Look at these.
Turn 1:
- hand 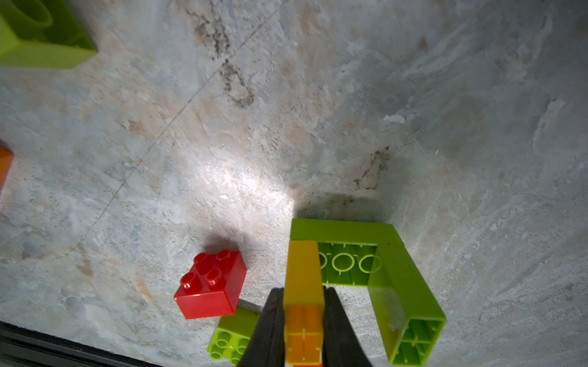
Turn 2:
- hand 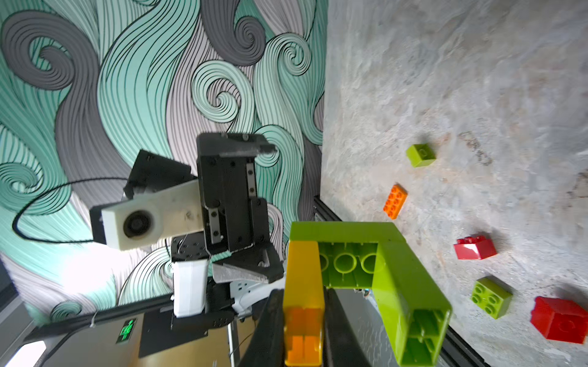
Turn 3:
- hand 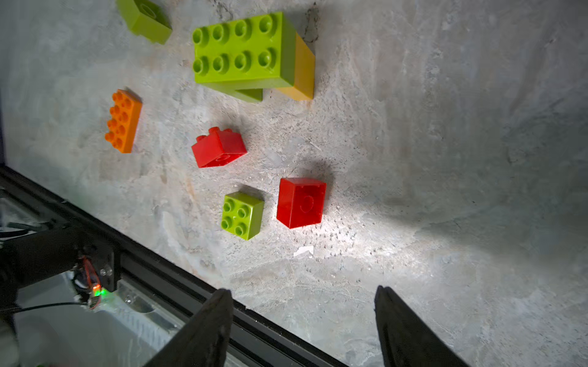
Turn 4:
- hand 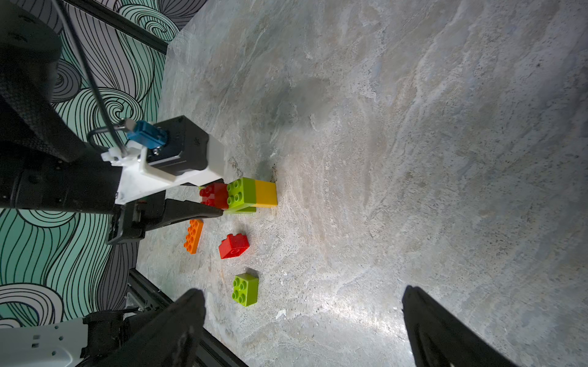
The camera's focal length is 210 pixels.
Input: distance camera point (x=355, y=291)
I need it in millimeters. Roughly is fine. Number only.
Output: 209
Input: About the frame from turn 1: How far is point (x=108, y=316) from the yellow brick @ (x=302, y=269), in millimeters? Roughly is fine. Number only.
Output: 199
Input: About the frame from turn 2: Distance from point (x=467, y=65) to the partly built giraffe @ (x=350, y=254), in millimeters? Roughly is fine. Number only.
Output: 317
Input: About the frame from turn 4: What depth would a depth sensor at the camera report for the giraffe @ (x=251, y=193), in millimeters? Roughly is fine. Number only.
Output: 263
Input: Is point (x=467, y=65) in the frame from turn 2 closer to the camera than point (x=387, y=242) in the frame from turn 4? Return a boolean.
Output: false
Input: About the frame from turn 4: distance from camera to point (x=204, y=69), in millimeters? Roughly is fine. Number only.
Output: 475
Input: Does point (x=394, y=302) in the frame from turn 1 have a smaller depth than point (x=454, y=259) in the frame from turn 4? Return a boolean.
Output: true
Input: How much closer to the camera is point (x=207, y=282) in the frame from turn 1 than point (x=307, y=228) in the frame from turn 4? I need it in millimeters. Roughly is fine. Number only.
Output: 132
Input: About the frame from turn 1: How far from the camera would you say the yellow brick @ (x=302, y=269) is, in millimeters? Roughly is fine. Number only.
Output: 89
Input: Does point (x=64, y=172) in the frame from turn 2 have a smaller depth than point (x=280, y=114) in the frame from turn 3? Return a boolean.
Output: false
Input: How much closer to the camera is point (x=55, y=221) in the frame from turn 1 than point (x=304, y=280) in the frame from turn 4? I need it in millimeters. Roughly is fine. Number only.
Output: 111
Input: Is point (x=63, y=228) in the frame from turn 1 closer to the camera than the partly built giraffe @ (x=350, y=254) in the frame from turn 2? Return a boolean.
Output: false
